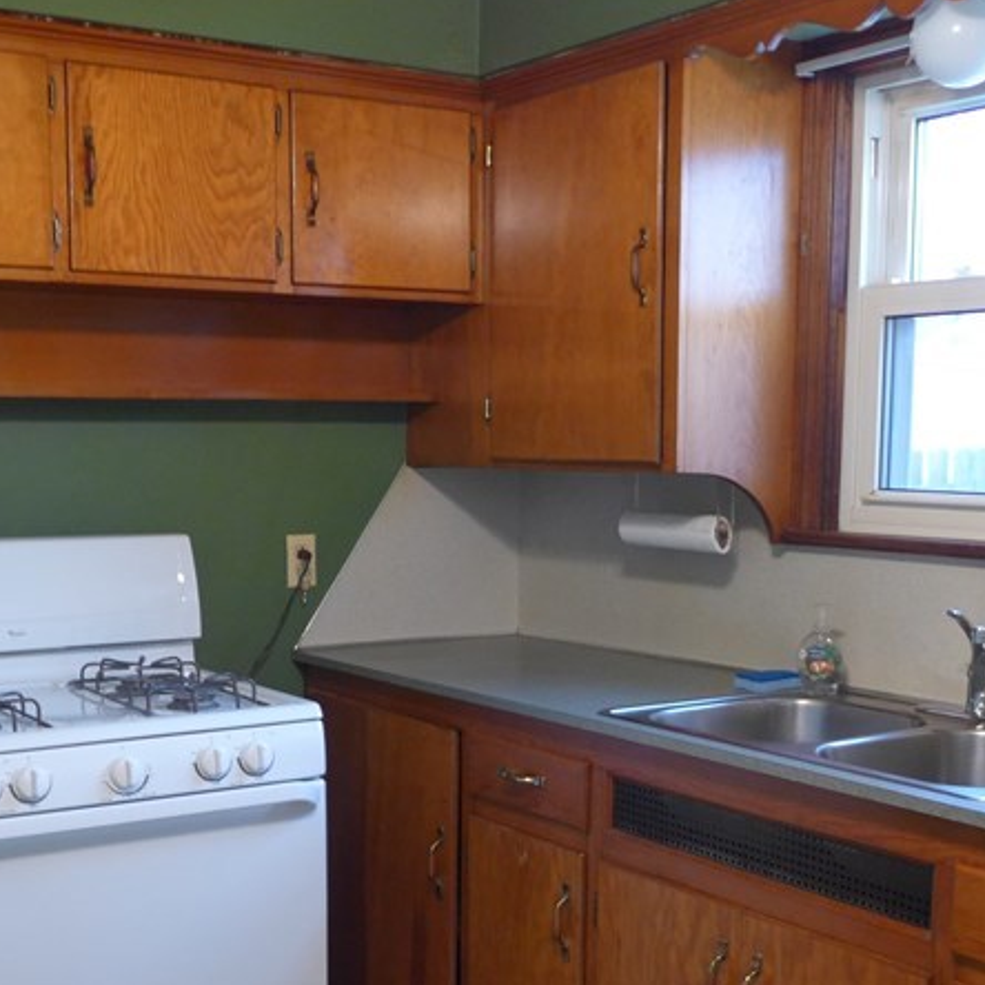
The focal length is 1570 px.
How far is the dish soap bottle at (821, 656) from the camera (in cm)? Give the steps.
Opposite edges: (823, 610), (823, 693)
True size ≈ 15.8 cm
Size in the image = 693 - 610 = 83 px
Depth = focal length × true size / size in the image = 1570 × 15.8 / 83 = 298.9 cm
